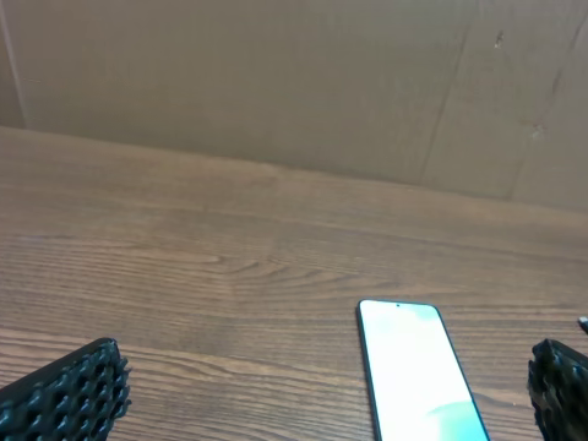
* **the surface at [486, 169] z distance from camera:** 60.6 cm
* **the surface at [289, 196] distance to camera:** 54.4 cm
* **est. distance the surface at [310, 301] to the surface at [364, 93]:** 34.6 cm
* **camera depth of the surface at [310, 301]:** 36.6 cm
